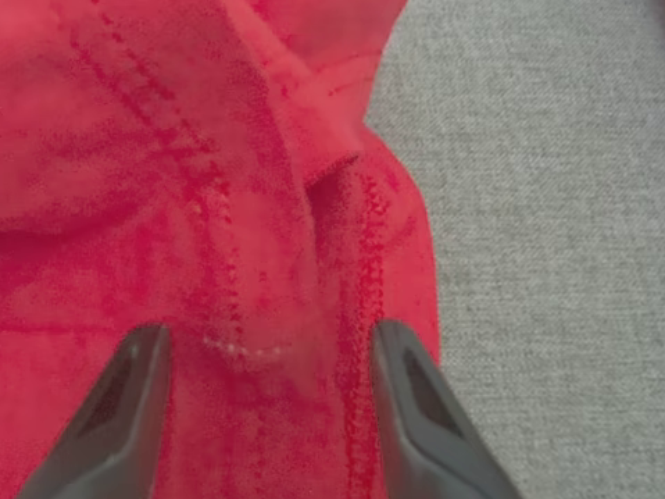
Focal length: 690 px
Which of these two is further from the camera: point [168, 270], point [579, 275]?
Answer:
point [579, 275]
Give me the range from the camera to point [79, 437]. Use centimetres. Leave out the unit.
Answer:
8.2
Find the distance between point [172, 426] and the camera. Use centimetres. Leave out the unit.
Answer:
10.5
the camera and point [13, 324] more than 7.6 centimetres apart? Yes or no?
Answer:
yes
